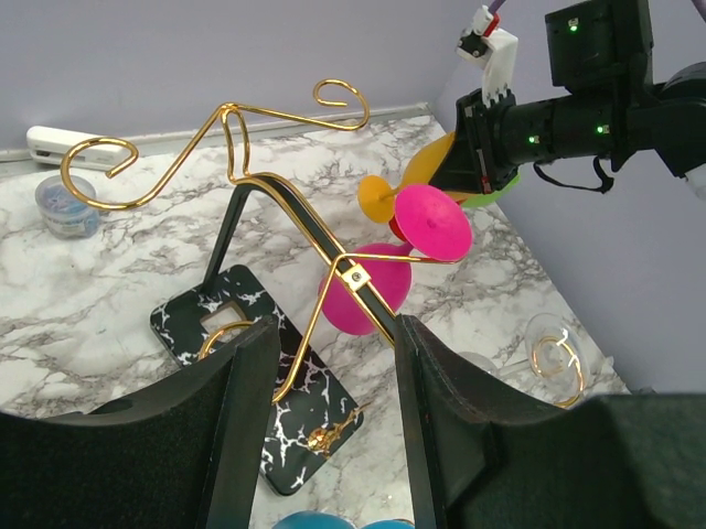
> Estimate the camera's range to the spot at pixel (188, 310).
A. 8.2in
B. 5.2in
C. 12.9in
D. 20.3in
D.
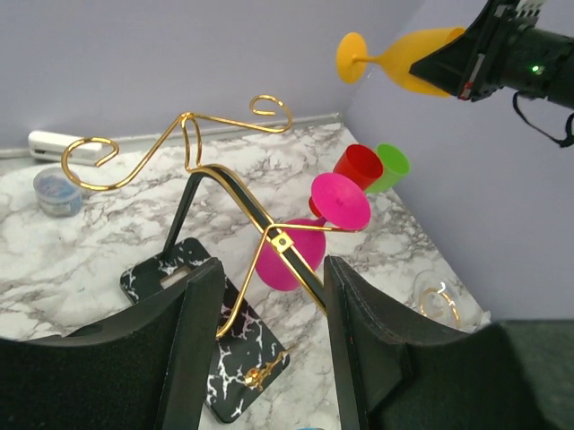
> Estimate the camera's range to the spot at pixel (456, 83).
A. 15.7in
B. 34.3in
A.
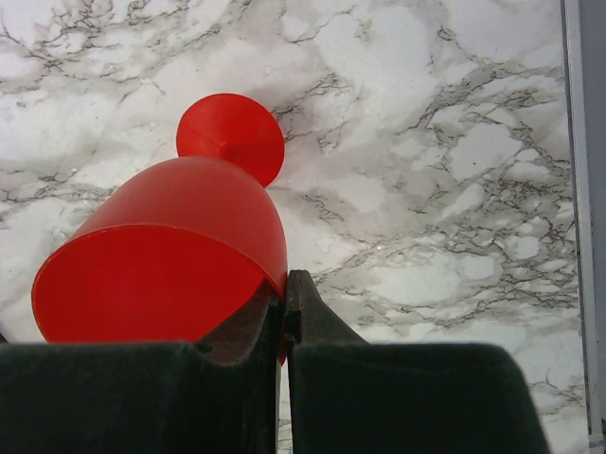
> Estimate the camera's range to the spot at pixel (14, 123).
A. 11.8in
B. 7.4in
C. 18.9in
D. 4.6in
A.
